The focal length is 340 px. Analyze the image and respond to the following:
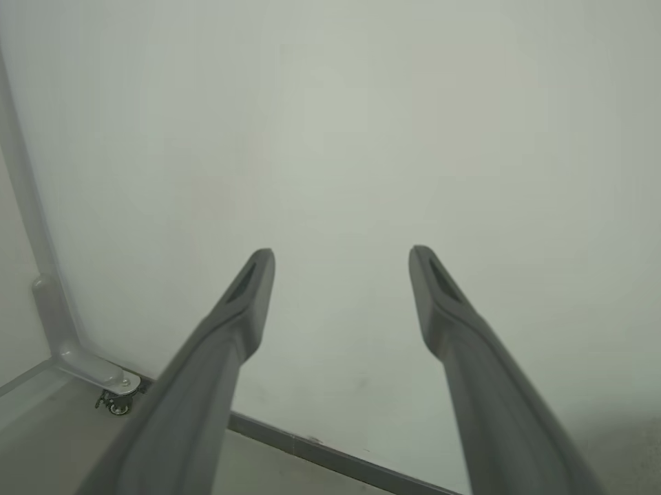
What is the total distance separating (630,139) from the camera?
10.27 inches

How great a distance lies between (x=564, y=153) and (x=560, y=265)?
0.330ft

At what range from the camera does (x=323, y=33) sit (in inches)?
12.35

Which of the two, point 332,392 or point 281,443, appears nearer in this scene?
point 332,392

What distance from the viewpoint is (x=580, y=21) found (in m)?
0.246

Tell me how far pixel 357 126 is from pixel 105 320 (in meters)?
0.588

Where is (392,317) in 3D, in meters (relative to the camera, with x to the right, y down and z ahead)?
(0.071, 0.081, 0.400)

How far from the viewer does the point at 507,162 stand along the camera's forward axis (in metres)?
0.299

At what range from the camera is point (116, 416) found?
605 mm

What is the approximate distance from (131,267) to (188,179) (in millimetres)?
210

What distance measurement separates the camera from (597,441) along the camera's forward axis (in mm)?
363

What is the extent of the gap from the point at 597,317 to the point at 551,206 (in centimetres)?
11.7

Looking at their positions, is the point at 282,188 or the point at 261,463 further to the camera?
the point at 261,463

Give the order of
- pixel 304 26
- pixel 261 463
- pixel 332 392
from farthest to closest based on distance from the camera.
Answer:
pixel 261 463
pixel 332 392
pixel 304 26

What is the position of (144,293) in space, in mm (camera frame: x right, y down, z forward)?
(-306, 76, 551)

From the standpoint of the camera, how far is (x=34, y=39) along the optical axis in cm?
44.1

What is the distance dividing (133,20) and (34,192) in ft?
1.189

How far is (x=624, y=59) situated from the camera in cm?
24.4

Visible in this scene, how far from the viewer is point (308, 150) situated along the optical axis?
0.361m

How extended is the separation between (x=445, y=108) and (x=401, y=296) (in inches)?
7.82

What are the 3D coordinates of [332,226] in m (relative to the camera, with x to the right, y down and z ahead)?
(0.002, -0.024, 0.385)

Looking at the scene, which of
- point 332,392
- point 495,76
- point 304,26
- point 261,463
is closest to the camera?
point 495,76

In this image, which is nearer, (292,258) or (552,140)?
(552,140)
